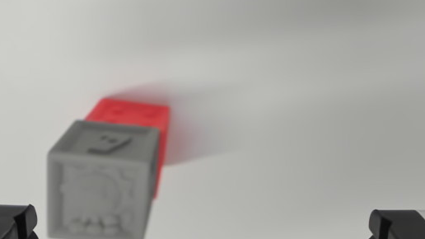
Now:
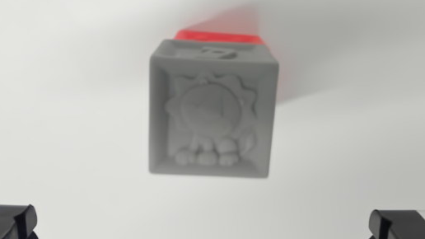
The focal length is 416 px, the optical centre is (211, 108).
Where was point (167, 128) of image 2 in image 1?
[62, 205]
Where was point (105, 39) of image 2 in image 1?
[37, 100]
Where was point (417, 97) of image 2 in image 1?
[301, 160]
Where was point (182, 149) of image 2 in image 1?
[74, 220]
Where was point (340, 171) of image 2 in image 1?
[238, 215]
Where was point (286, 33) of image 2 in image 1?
[192, 103]
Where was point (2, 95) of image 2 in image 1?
out of view
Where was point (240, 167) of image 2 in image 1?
[120, 237]
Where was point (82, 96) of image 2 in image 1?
[17, 146]
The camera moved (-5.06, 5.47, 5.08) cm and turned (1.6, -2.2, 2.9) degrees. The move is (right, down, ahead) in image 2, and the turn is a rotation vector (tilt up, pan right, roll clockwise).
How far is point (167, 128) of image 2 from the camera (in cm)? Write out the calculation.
Same point in image 1: (62, 205)
Lens distortion: small
Without the rotation = (62, 205) rotated by (-1.6, 2.2, -2.9) degrees = (84, 223)
Disparity in y = 223 - 128 = 95 px
Pixels from centre = 223 - 108 = 115 px
Depth = (focal length * move down - pixels from centre * move ahead) / disparity = (416 * 5.47 - 115 * 5.08) / 95 = (2275.52 - 584.2) / 95 = 1691.32 / 95 = 17.8 cm
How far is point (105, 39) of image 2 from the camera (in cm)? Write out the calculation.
Same point in image 1: (37, 100)
Lens distortion: small
Without the rotation = (37, 100) rotated by (-1.6, 2.2, -2.9) degrees = (56, 120)
Disparity in y = 120 - 39 = 81 px
Pixels from centre = 120 - 108 = 12 px
Depth = (focal length * move down - pixels from centre * move ahead) / disparity = (416 * 5.47 - 12 * 5.08) / 81 = (2275.52 - 60.96) / 81 = 2214.56 / 81 = 27.3 cm
